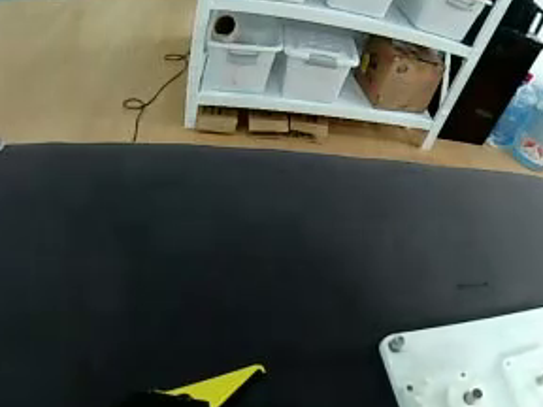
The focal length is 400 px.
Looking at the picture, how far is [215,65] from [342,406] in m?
1.354

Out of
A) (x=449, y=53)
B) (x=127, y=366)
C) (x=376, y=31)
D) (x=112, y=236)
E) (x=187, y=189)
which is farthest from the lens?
(x=449, y=53)

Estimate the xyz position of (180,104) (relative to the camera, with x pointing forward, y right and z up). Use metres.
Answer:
(1.623, -0.406, 0.407)

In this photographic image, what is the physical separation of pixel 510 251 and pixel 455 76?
1.354m

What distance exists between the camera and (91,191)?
0.347 metres

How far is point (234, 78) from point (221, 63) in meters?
0.083

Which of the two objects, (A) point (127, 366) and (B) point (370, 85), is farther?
(B) point (370, 85)

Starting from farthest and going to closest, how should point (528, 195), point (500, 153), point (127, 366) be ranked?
point (500, 153) > point (528, 195) > point (127, 366)

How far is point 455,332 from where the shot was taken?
0.292 m

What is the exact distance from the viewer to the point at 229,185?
38.1 cm

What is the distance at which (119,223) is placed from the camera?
32.9cm

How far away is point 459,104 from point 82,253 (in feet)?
5.772

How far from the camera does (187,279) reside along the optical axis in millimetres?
303

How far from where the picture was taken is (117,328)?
26.4 centimetres

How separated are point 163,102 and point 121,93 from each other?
209 millimetres

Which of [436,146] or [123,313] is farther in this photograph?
[436,146]

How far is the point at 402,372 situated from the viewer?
0.265 meters

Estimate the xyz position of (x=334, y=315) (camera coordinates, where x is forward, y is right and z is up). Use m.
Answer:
(0.301, 0.047, -0.088)

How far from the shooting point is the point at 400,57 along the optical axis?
1.458m

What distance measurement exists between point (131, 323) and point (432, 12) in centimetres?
145.9

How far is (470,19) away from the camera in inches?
50.60

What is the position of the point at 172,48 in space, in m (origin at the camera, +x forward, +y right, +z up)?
(1.921, -0.562, 0.783)

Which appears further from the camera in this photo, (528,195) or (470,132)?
(470,132)
